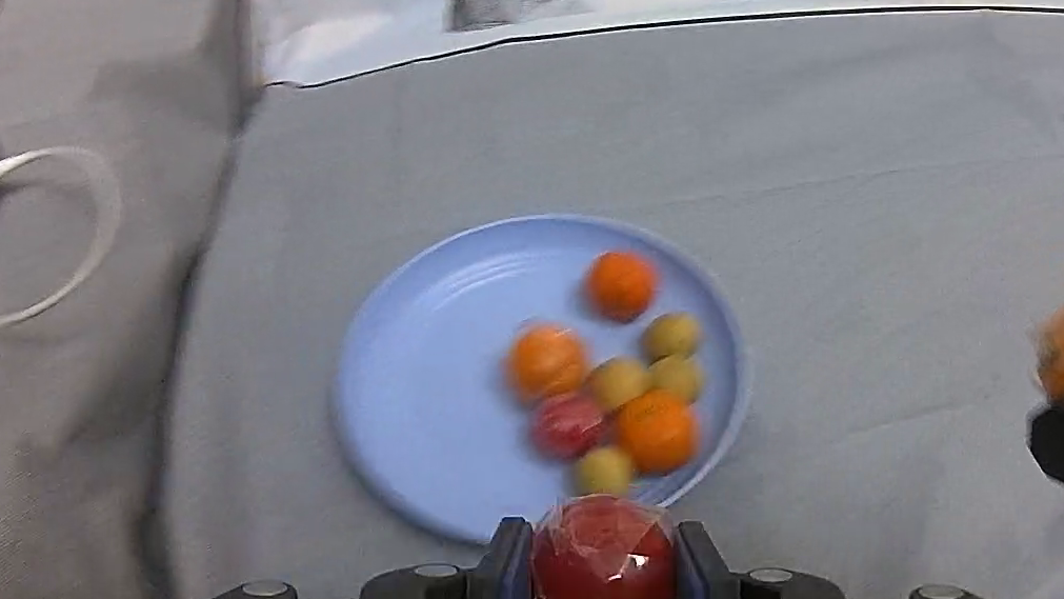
> open gripper how much for the small orange at pixel <655, 427>?
1: 4.9 cm
2: 3.5 cm
2
> Tell me the distance from the viewpoint to the red fruit at pixel <602, 565>.
1: 30.5 cm
2: 13.0 cm
3: 8.5 cm
4: 19.9 cm
2
> When you look at this picture and think about how far things are from the camera, which would you say is nearer, the blue plate at pixel <432, 423> or the grey sheet at pixel <894, 195>?
1: the blue plate
2: the grey sheet
1
